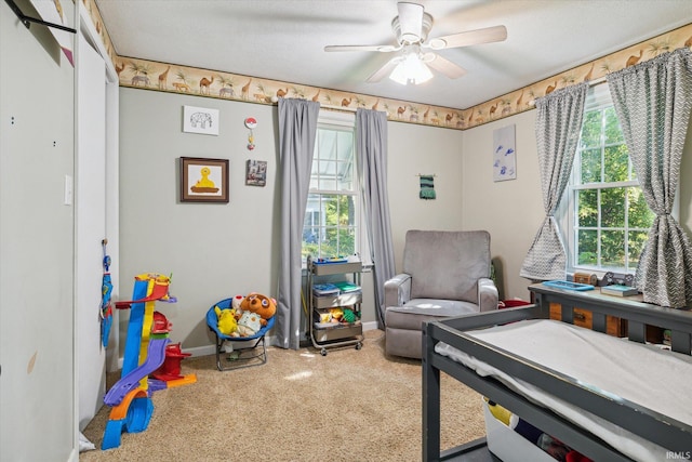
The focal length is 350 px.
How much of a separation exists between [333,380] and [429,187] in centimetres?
239

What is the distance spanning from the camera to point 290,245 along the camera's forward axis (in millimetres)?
3170

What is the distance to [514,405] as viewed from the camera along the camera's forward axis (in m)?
1.02

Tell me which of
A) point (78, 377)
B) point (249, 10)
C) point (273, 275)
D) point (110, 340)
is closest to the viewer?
point (78, 377)

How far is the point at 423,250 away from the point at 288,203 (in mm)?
1384

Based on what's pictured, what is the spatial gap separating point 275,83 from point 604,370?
10.3ft

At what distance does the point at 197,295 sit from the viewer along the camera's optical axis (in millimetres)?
2979

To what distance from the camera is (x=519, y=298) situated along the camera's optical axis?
3.44 m

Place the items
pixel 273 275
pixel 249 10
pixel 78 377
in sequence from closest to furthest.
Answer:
pixel 78 377 → pixel 249 10 → pixel 273 275

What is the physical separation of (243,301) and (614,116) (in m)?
3.34

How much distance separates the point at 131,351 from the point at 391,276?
7.54 feet

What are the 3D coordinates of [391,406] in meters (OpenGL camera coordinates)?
(0.28, -1.08, -2.15)

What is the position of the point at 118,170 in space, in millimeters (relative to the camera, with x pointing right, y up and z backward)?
(-1761, 468, -2709)

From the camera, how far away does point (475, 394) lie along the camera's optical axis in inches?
91.2

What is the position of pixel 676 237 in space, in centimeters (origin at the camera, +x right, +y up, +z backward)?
(216, -4, -229)

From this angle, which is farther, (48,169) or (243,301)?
(243,301)

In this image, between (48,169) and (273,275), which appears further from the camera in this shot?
(273,275)

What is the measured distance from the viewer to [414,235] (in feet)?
11.6

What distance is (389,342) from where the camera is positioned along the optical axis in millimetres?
2852

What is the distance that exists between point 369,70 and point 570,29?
1459 millimetres

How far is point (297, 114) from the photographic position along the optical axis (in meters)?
3.22

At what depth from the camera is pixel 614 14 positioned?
2.16 metres

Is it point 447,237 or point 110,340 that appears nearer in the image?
point 110,340
